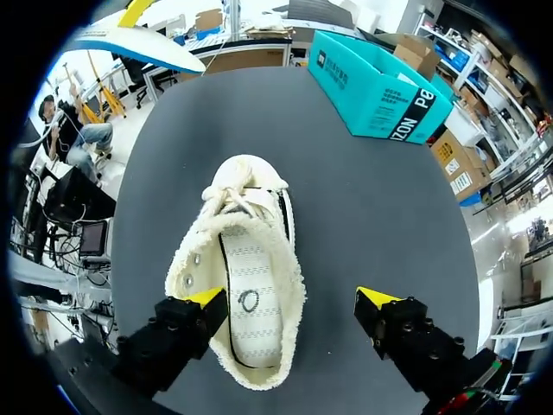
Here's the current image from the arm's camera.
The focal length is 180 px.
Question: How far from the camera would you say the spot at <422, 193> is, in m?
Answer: Approximately 0.281 m.

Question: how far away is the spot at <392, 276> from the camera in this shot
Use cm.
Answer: The camera is 21.9 cm from the spot at <392, 276>.

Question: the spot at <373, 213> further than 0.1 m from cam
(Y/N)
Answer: Y

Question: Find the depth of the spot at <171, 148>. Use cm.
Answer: 26.1 cm, roughly.

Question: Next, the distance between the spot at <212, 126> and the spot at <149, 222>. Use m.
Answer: Approximately 0.203 m.

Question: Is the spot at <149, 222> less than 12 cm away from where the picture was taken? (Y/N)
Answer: N

